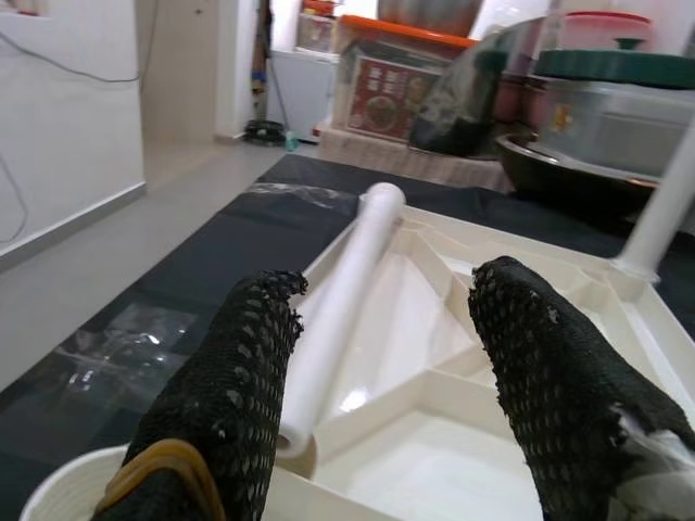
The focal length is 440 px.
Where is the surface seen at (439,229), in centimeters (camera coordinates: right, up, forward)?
(11.5, 3.5, 54.8)

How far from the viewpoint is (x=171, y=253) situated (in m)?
0.421

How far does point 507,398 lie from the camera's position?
0.083 meters

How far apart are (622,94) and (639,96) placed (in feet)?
0.077

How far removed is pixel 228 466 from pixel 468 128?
1.084 m

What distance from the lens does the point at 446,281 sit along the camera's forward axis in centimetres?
42.7

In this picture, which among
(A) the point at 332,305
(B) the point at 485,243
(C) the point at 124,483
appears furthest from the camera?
(B) the point at 485,243

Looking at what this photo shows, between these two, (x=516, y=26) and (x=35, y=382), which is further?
(x=516, y=26)

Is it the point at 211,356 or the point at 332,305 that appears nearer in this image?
the point at 211,356

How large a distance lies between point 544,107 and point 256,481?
99.2cm

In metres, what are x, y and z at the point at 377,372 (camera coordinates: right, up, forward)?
(0.021, -0.080, 0.308)

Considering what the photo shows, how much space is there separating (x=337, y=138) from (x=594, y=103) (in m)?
0.552

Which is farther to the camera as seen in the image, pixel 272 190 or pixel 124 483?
pixel 272 190

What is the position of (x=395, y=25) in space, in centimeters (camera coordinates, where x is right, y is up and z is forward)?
(11.2, 53.2, 99.9)

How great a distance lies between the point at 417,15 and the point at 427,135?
0.274 m

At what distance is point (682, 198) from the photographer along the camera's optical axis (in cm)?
47.3

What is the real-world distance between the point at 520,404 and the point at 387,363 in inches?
9.81

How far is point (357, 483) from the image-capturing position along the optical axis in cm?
23.4

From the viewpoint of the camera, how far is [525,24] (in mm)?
993

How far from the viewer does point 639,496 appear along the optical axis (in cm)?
5.7

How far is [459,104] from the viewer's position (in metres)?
1.027

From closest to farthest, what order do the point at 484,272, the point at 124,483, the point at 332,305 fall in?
the point at 124,483 < the point at 484,272 < the point at 332,305

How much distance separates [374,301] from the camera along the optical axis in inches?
15.65
